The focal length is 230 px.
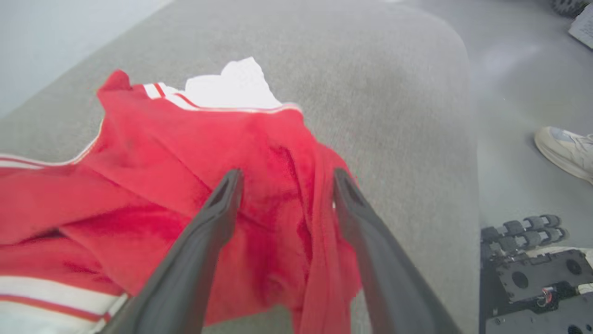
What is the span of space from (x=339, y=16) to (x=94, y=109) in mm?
355

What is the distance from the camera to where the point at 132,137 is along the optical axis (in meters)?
0.16

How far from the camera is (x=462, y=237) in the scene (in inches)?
6.64

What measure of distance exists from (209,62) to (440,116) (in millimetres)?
270

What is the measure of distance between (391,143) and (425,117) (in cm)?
6.3

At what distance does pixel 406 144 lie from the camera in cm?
21.5

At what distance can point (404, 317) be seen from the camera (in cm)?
5.1

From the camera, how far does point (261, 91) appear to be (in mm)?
236

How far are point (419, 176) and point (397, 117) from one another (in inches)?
2.72

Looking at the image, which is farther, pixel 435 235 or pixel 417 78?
pixel 417 78

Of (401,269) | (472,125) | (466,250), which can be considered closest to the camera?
(401,269)

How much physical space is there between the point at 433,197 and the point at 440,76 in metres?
0.18

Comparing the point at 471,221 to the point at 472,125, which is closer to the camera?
the point at 471,221

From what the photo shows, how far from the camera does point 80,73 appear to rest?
0.857 feet

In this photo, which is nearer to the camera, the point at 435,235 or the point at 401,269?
the point at 401,269

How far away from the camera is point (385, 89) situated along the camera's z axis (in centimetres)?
25.7

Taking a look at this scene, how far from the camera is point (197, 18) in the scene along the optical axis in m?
0.34

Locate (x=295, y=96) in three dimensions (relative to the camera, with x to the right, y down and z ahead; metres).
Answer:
(0.002, -0.066, 0.236)

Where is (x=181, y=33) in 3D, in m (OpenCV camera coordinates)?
(-0.156, -0.176, 0.310)

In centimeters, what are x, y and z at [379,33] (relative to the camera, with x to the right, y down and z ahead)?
(12.6, -18.5, 32.8)

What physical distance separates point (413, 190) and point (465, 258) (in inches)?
2.38

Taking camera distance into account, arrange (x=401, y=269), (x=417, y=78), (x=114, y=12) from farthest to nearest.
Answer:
(x=114, y=12) → (x=417, y=78) → (x=401, y=269)

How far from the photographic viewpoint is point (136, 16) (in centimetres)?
44.9
